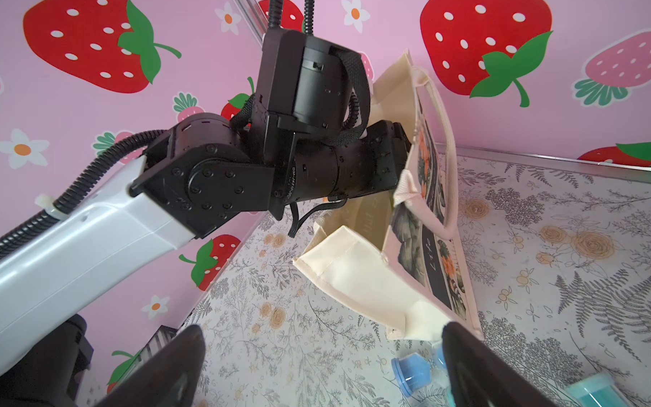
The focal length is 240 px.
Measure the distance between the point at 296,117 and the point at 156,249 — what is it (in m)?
0.13

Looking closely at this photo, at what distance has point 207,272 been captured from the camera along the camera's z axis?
719 millimetres

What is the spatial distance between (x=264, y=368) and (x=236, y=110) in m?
0.58

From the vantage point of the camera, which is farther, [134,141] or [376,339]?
[376,339]

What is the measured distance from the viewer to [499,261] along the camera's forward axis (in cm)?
38.4

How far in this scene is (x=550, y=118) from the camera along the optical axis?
0.41 metres

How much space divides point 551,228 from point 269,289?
53.5cm

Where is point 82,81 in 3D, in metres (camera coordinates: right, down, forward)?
(-0.459, -0.215, 0.445)

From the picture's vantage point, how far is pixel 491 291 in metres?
0.37

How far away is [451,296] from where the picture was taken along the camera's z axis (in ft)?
1.00

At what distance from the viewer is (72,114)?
17.62 inches

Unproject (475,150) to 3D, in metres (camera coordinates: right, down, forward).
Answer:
(0.316, -0.104, 0.514)

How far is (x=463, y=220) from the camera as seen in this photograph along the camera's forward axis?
17.52 inches

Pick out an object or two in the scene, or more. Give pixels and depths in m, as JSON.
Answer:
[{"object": "blue hourglass", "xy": [410, 370], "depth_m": 0.337}, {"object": "cream canvas bag", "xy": [358, 273], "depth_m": 0.264}]

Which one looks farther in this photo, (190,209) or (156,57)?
(156,57)

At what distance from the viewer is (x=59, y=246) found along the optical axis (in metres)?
0.15

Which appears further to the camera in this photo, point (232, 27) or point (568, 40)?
point (232, 27)

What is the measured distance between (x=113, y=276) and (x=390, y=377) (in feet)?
1.22
